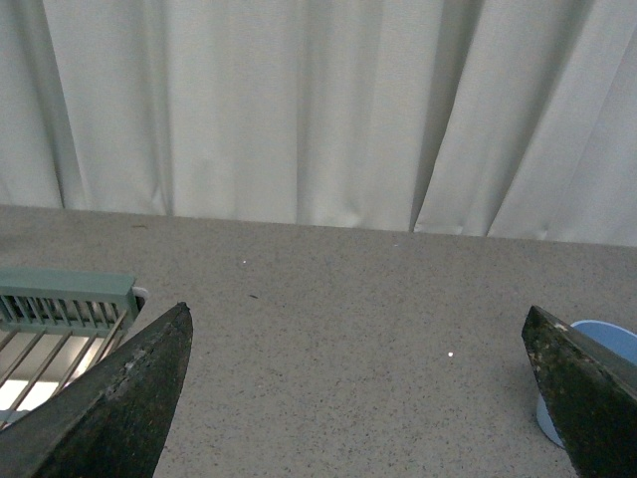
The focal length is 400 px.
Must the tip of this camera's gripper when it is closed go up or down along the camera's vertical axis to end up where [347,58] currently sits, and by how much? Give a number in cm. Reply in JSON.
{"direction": "up", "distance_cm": 26.3}

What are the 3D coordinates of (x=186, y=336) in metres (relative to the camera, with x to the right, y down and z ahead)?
(-0.032, 0.022, 0.095)

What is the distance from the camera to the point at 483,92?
52.2cm

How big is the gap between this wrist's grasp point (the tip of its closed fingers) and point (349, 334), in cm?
37.4

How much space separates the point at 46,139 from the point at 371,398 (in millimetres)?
604

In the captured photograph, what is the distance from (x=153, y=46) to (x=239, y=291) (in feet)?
1.144

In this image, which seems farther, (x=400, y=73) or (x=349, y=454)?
(x=400, y=73)

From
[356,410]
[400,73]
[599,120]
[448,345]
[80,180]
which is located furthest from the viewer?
[80,180]

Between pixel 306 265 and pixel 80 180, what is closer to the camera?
pixel 306 265

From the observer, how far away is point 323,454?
346mm

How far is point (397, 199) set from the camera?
62.1cm

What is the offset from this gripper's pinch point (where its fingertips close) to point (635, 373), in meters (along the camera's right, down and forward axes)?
(0.048, 0.005, -0.029)

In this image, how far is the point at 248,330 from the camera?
1.513 feet

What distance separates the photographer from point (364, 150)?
0.585 metres

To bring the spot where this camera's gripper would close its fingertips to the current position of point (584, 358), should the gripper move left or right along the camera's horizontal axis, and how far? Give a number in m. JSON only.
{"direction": "right", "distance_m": 0.043}

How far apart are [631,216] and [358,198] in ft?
1.437

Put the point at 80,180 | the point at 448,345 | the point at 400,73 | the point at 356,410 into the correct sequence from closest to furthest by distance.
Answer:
the point at 356,410 → the point at 448,345 → the point at 400,73 → the point at 80,180

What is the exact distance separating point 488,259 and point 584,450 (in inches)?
22.46

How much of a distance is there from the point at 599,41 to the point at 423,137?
232 millimetres

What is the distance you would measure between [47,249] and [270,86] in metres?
0.395

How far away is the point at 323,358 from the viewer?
43.2 cm

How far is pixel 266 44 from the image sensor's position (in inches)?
19.88

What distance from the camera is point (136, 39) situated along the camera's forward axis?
527 millimetres

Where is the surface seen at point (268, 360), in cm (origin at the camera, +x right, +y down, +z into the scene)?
(-5.3, 12.4, 42.6)

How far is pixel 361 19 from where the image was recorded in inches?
19.33

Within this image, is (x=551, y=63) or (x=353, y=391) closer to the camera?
(x=353, y=391)

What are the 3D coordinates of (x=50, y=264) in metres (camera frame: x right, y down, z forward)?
(-0.371, 0.027, 0.545)
